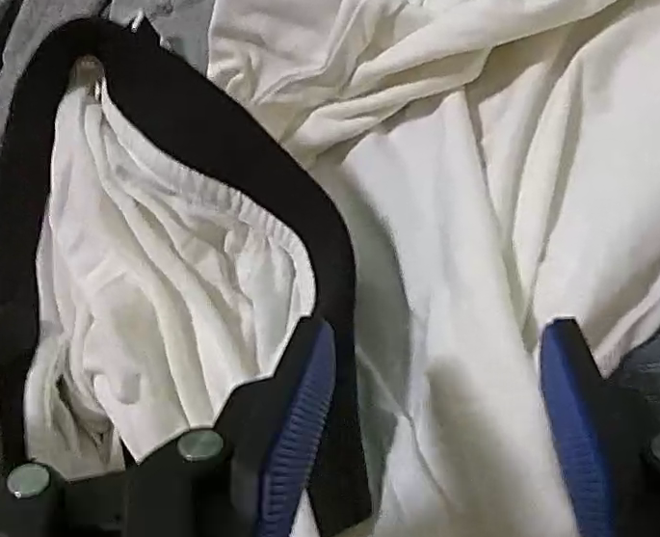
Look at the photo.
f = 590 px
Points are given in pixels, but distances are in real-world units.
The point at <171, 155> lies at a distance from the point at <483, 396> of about 128 mm.
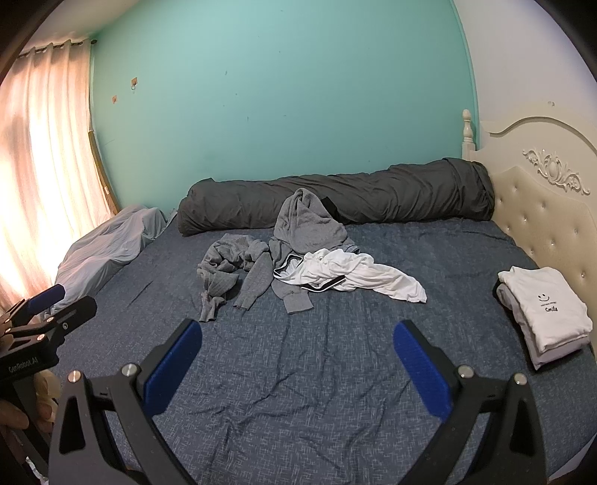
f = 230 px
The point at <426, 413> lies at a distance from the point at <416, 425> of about 35 mm.
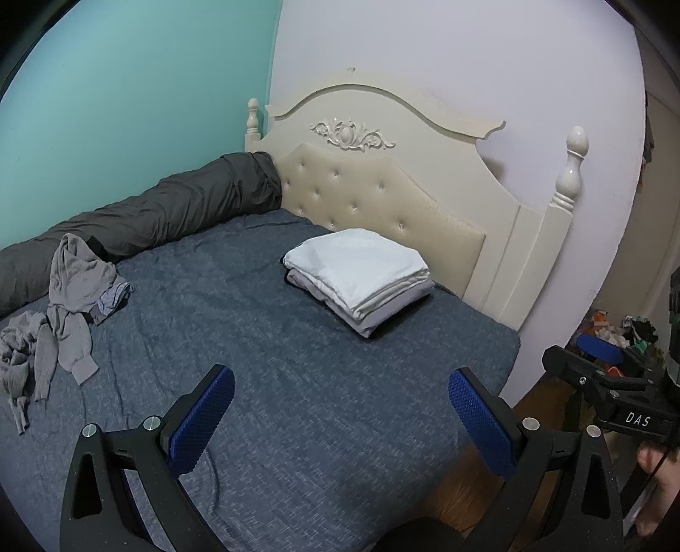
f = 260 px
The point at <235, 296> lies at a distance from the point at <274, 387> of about 320 mm.
